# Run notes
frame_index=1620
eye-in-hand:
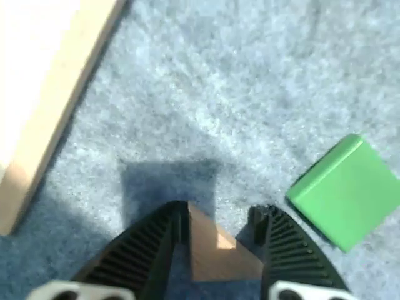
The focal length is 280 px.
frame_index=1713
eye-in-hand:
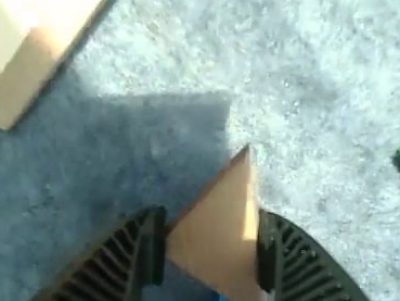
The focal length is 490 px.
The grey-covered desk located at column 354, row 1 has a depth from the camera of 12 cm.
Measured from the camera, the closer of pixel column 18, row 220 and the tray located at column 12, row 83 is the tray located at column 12, row 83.
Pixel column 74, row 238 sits 16 cm from the camera.
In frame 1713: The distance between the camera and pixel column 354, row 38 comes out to 12 cm.
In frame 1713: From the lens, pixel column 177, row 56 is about 13 cm away.
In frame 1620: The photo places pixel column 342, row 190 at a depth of 11 cm.
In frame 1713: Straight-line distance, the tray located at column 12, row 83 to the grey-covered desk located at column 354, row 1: 9 cm.
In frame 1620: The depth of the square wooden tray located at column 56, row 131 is 10 cm.
